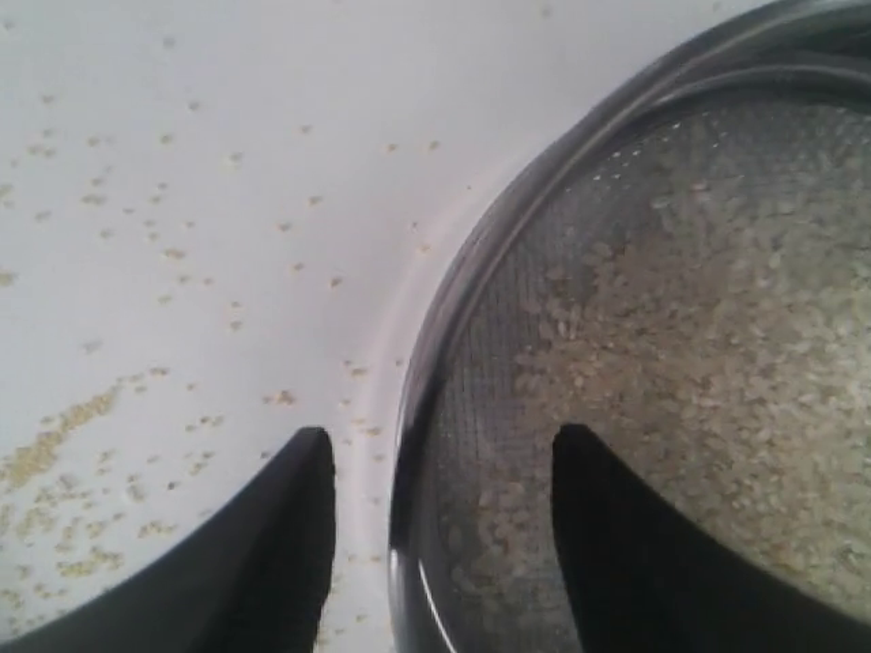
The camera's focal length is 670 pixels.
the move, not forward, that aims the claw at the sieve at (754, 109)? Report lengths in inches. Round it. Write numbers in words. three inches to the right / two inches up
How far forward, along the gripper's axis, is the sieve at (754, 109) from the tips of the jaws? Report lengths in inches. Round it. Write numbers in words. three inches
